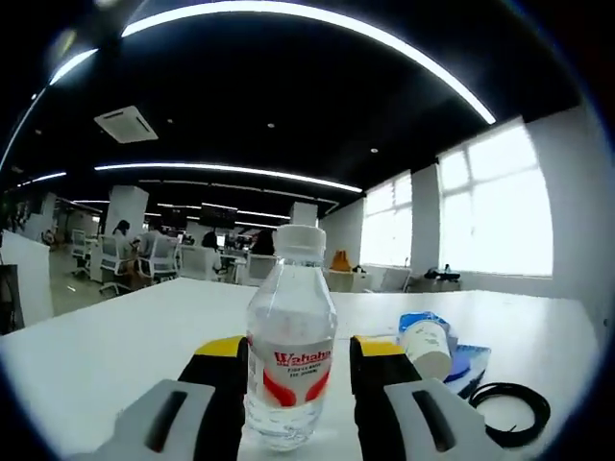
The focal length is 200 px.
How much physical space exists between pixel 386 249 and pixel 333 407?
4.74 meters

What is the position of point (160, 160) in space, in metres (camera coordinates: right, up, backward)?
(-3.454, 1.984, -3.681)

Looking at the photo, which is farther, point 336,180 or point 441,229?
point 336,180

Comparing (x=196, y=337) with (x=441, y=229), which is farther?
(x=441, y=229)

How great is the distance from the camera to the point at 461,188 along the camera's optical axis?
2.41m

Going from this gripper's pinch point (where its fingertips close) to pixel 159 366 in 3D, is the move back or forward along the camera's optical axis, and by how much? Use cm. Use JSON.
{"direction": "forward", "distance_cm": 5.3}

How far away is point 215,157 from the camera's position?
12.883ft

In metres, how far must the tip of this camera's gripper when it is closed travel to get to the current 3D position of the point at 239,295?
0.65

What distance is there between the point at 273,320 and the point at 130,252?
403.6cm

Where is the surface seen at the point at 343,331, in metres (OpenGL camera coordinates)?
(0.089, -0.204, -0.434)

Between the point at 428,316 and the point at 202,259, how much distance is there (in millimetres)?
3114

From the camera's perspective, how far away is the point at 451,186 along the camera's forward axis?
2.67 m

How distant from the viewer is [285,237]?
0.383ft

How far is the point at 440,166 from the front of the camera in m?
2.93

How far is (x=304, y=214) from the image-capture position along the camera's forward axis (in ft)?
19.59

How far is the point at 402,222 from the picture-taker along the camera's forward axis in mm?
4125

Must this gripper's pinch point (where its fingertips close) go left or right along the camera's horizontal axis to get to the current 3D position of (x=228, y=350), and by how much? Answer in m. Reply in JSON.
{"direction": "left", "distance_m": 0.035}

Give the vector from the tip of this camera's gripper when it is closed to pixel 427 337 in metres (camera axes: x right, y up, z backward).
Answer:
(0.153, -0.065, -0.072)

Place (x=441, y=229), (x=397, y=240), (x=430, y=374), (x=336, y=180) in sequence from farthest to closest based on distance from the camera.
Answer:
(x=336, y=180)
(x=397, y=240)
(x=441, y=229)
(x=430, y=374)

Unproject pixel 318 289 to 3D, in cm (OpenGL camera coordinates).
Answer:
(0.8, -2.6, -11.3)

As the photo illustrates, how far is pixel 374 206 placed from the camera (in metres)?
5.32

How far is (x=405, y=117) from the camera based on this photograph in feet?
7.82

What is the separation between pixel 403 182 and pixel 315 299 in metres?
4.92

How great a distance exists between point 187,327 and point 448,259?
133.88 inches

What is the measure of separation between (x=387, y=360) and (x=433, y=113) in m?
3.39

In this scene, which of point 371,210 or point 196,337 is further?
point 371,210

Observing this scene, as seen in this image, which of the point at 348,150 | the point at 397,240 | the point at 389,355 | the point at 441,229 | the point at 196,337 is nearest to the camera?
the point at 389,355
